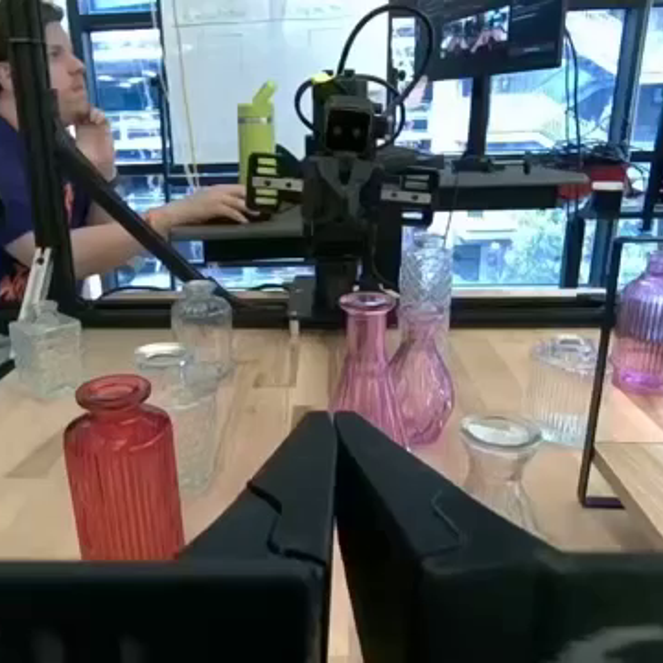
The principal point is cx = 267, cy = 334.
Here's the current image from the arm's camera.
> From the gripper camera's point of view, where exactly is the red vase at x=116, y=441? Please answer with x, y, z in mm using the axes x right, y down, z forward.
(-75, 49, 273)
